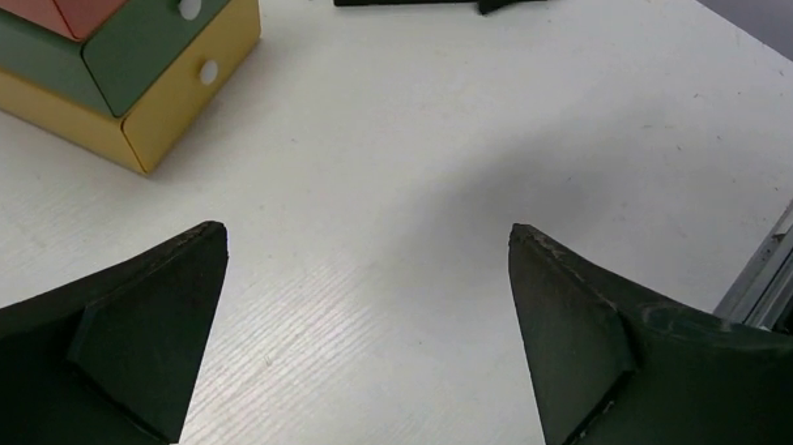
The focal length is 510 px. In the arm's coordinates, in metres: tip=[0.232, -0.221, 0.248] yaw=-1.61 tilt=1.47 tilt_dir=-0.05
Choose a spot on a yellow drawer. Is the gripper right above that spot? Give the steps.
Yellow drawer: at (136, 140)
Spot straight below the gripper: (328, 395)
Gap right in the image ~ -0.158 m
Gap up in the image ~ 0.164 m
Image right, in the arm's axes = (cos(yaw), sin(yaw)) = (cos(-1.61), sin(-1.61)) = (-0.039, -0.999)
Image up, in the arm's axes = (-sin(yaw), cos(yaw)) = (0.999, -0.039)
Move = gap right * image right + gap up * image up = -0.158 * (-0.039, -0.999) + 0.164 * (0.999, -0.039) = (0.170, 0.151) m
Target = tip + move = (0.232, -0.221) + (0.170, 0.151) = (0.402, -0.070) m
Length of the move = sqrt(0.170**2 + 0.151**2) = 0.227 m
Lined up (within 0.02 m)? 0.227 >= 0.02, so no
